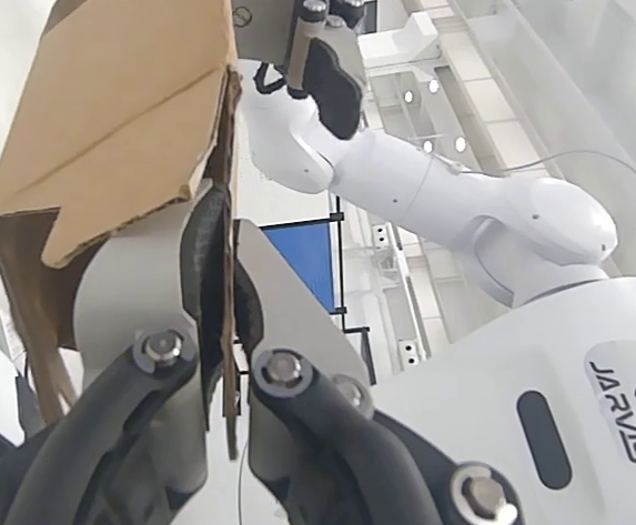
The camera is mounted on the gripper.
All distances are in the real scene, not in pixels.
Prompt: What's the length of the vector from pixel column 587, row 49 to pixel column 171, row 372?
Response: Somewhere around 594.1 cm.

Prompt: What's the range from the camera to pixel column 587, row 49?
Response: It's about 510.3 cm away.

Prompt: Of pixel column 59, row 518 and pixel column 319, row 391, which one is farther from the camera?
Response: Pixel column 319, row 391.

